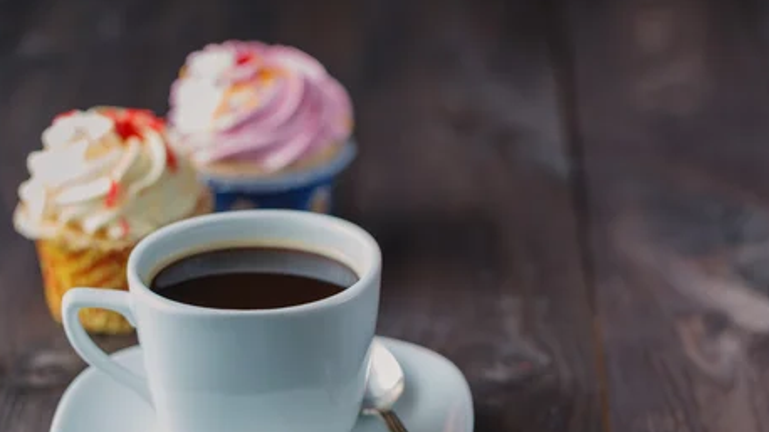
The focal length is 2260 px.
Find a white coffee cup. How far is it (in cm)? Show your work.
Location: (247, 355)
Edge pixels: (62, 318), (365, 365)
Size in pixels = √((365 − 62)² + (365 − 318)²) = 307 px
Physical size ≈ 10.0 cm
Distance = focal length × physical size ÷ size in pixels = 2260 × 10.0 ÷ 307 = 73.6 cm
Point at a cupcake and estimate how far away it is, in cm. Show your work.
Location: (101, 200)
Edge pixels: (52, 315), (141, 110)
Size in pixels = √((141 − 52)² + (315 − 110)²) = 223 px
Physical size ≈ 8.7 cm
Distance = focal length × physical size ÷ size in pixels = 2260 × 8.7 ÷ 223 = 88.2 cm
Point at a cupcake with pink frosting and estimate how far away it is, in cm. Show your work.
Location: (262, 125)
Edge pixels: (180, 71), (336, 175)
Size in pixels = √((336 − 180)² + (175 − 71)²) = 187 px
Physical size ≈ 7.9 cm
Distance = focal length × physical size ÷ size in pixels = 2260 × 7.9 ÷ 187 = 95.5 cm
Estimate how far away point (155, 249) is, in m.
0.757
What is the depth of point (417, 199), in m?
1.010
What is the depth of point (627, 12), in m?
1.227
